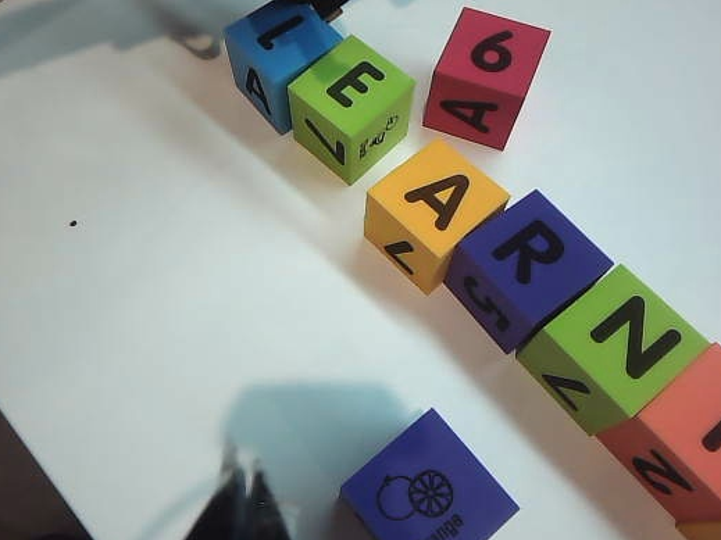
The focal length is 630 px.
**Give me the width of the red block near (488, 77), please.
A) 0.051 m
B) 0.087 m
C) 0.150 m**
A

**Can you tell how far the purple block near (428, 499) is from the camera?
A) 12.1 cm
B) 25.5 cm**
B

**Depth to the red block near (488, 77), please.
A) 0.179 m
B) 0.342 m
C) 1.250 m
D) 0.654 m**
B

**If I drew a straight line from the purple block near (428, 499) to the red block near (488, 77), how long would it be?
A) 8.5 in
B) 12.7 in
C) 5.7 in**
A

